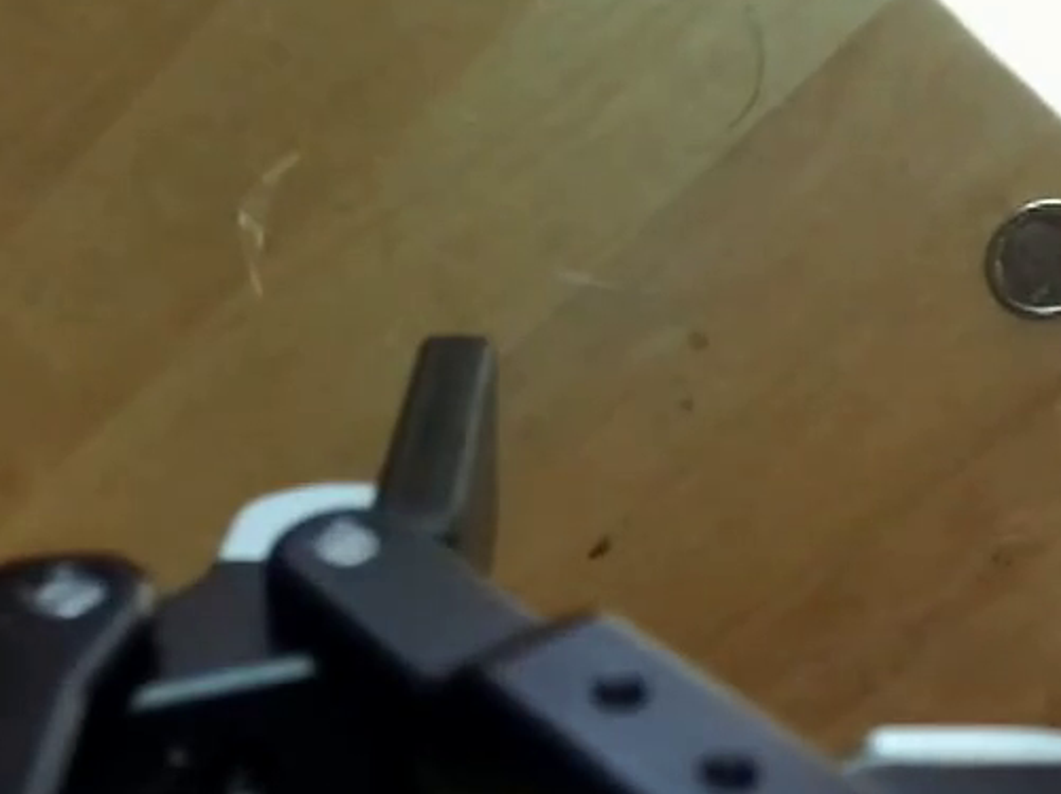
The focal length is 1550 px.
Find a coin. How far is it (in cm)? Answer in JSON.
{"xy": [1045, 261], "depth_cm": 30.9}
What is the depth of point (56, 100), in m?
0.305
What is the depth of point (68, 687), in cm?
9.8
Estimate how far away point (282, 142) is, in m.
0.306
